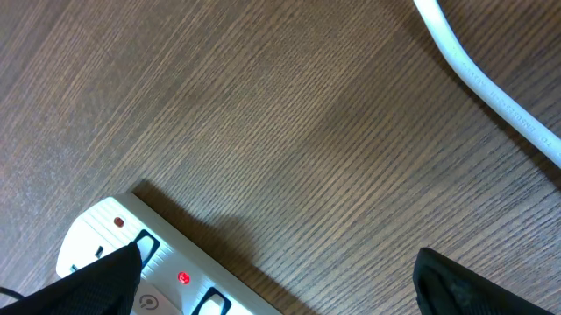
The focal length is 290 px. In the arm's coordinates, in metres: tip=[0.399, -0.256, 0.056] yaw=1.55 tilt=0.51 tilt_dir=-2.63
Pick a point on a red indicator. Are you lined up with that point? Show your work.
Red indicator: at (184, 278)
Spot straight below the gripper: (309, 220)
Gap right in the picture ≈ -0.067 m
Gap up in the picture ≈ -0.033 m
Picture right, in the arm's axes = (cos(yaw), sin(yaw)) = (cos(1.55), sin(1.55)) = (0.021, 1.000)
Picture up, in the arm's axes = (-sin(yaw), cos(yaw)) = (-1.000, 0.021)
Move = gap right * picture right + gap up * picture up = -0.067 * (0.021, 1.000) + (-0.033) * (-1.000, 0.021) = (0.032, -0.068) m
Target = tip + move = (0.399, -0.256) + (0.032, -0.068) = (0.431, -0.324) m
Distance to move = sqrt(0.032^2 + (-0.068)^2) = 0.075 m
Lined up (within 0.02 m)? 0.075 >= 0.02, so no
